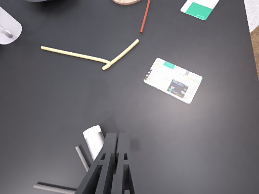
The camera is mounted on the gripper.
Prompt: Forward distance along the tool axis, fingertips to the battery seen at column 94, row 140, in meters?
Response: Roughly 0.060 m ahead of the tips.

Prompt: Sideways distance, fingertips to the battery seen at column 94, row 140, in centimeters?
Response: Close to 4.2 cm left.

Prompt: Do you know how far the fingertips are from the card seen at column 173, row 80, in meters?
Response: 0.153 m in a straight line.

